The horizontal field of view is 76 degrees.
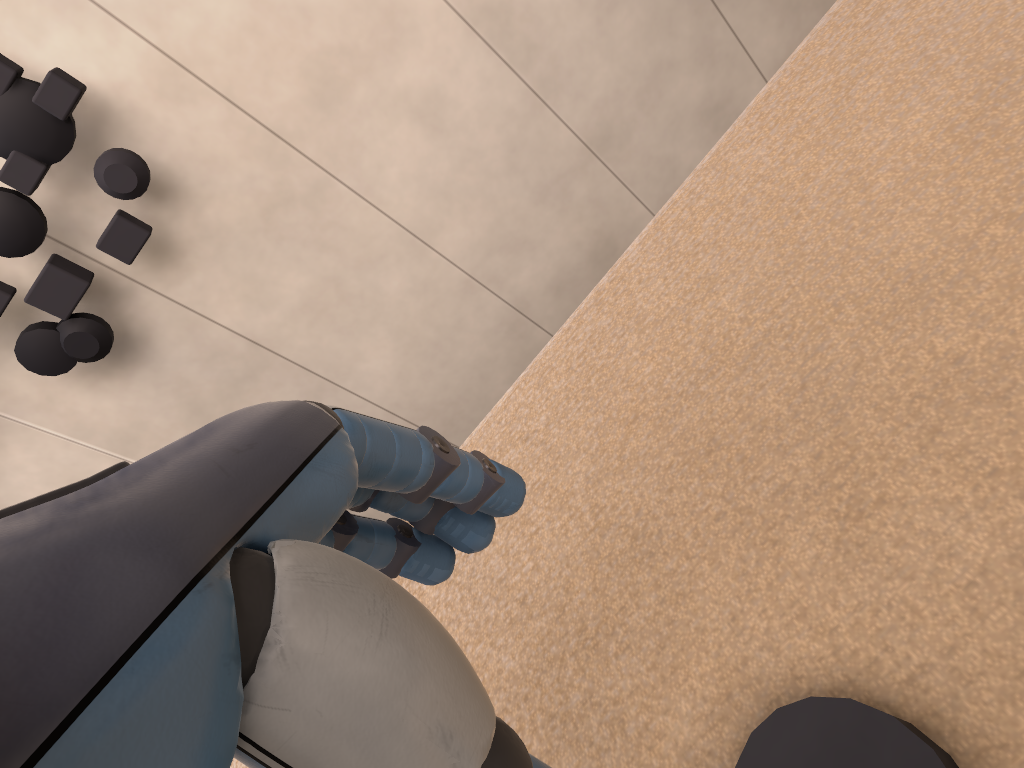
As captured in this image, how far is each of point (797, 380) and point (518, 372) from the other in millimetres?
1005

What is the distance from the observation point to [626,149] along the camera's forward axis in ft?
3.804

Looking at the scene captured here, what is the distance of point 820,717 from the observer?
0.777 feet

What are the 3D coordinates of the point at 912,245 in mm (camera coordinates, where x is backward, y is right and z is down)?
(-313, 190, -66)

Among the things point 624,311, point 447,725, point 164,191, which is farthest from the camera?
point 164,191

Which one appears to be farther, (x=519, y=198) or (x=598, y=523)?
(x=519, y=198)

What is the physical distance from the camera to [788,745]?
24.0 cm

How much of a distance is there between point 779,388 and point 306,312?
3.011 feet

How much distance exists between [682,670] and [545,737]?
3.37 inches

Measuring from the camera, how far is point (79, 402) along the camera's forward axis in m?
1.046

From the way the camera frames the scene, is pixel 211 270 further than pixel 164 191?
Yes

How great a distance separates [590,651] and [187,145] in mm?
897

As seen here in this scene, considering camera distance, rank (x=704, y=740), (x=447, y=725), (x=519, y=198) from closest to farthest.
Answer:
(x=447, y=725), (x=704, y=740), (x=519, y=198)

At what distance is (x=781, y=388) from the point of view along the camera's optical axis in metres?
0.328

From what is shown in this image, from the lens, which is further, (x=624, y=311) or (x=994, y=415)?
(x=624, y=311)

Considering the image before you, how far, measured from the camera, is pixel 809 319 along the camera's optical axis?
33.5 centimetres

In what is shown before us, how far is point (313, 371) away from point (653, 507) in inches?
36.21

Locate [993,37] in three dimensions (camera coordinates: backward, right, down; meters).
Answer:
(-0.332, 0.243, -0.175)

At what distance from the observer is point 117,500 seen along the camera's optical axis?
0.233 ft

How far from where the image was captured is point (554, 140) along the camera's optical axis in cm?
110.5

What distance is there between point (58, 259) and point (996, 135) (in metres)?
1.010

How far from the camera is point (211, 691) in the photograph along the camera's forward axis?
2.49 inches

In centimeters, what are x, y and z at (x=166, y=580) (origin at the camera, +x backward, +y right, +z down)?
(-6.5, -3.4, 1.9)
